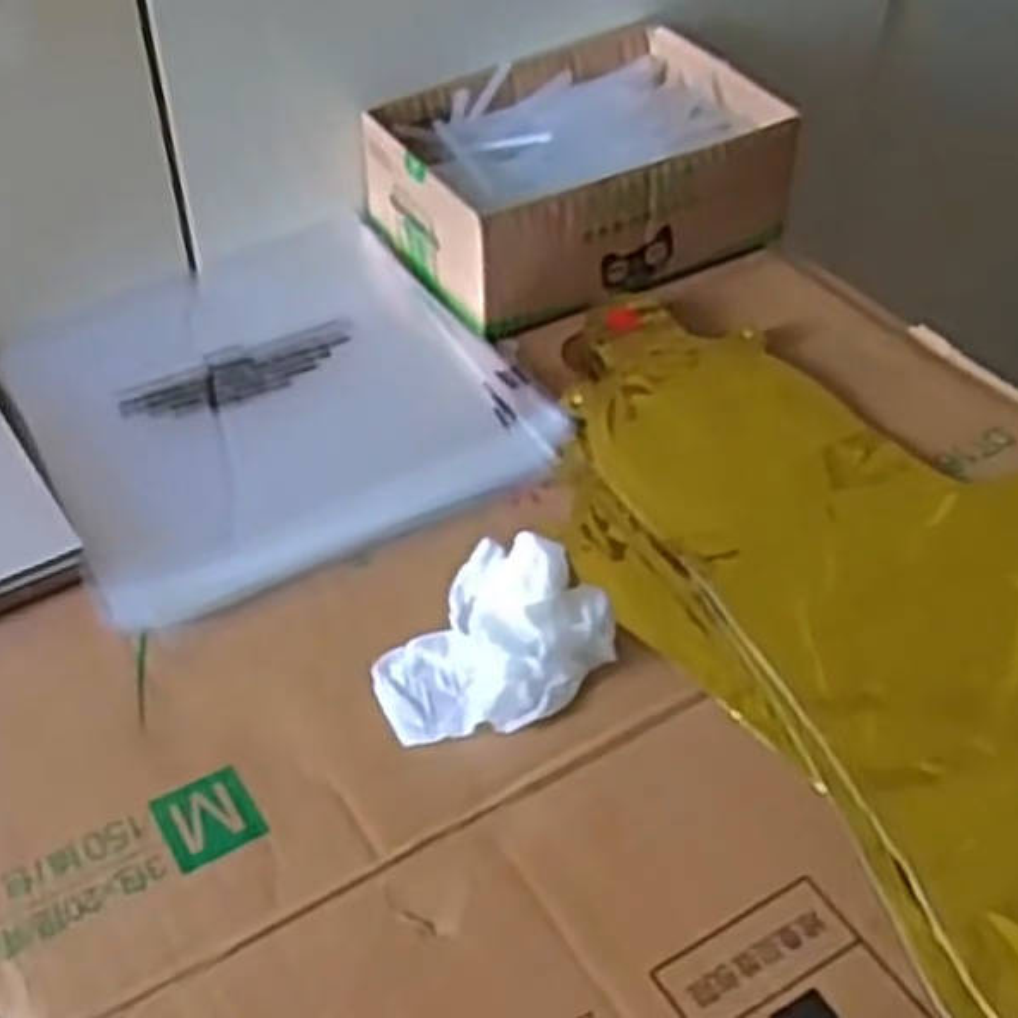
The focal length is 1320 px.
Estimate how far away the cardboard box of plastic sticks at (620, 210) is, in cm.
67.5
